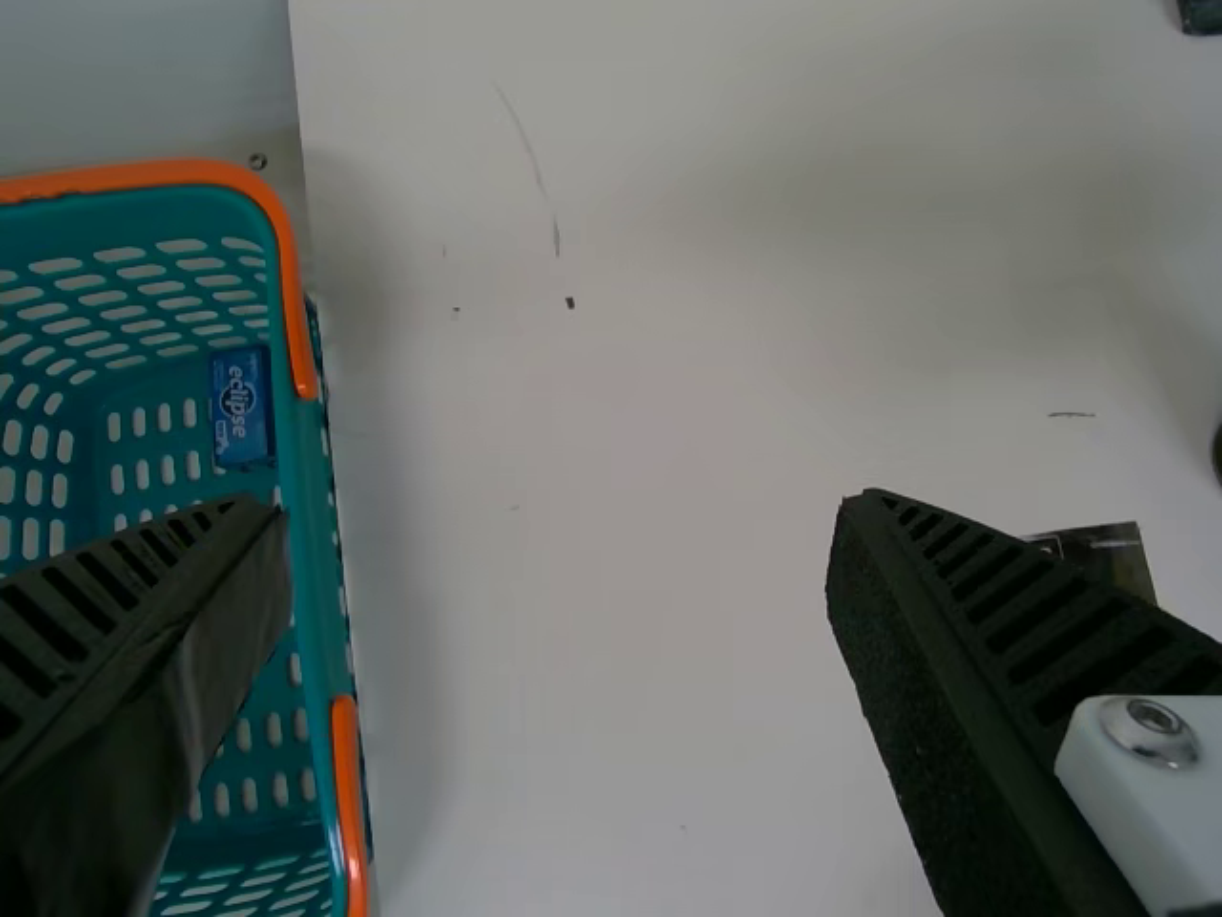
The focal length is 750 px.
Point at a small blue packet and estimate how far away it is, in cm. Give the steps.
Pixel: (243, 405)
Opposite edges: (238, 349), (245, 467)
Apparent span = √((245 - 238)² + (467 - 349)²) = 118 px
True span ≈ 8.0 cm
Depth = focal length · true span / apparent span = 750 · 8.0 / 118 = 50.8 cm
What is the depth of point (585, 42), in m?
0.40
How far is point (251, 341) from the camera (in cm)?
49.2
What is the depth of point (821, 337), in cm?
37.6
